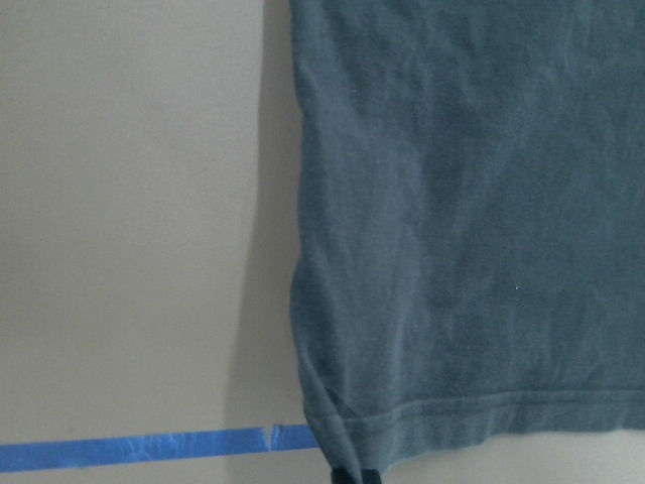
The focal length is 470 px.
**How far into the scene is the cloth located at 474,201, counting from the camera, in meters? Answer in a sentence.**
The camera sees the cloth located at 474,201 at a depth of 0.204 m.

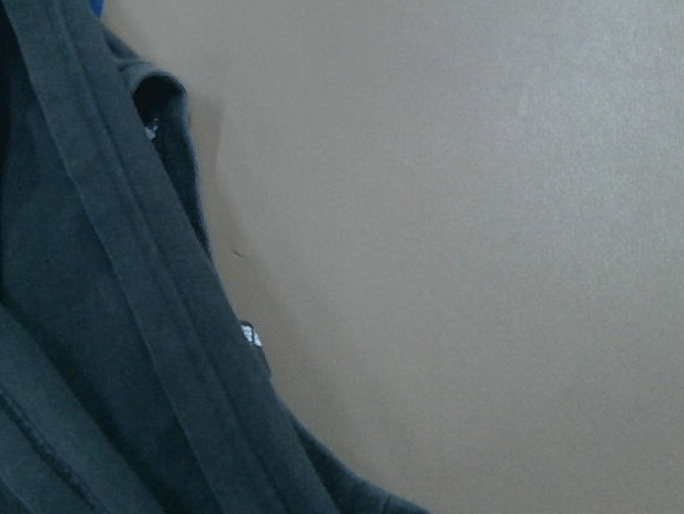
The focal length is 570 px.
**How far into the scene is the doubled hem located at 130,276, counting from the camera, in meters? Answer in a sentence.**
The camera sees the doubled hem located at 130,276 at a depth of 0.180 m.

